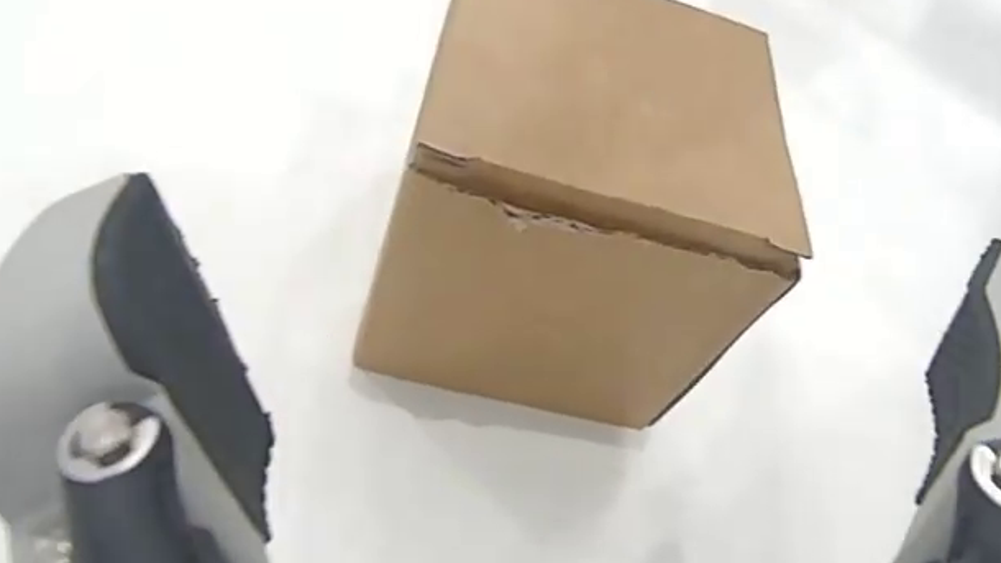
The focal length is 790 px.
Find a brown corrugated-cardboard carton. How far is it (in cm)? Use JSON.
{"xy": [598, 219], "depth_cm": 15.7}
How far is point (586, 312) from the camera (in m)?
0.180
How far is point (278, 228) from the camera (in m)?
0.226
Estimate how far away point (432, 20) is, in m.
0.297
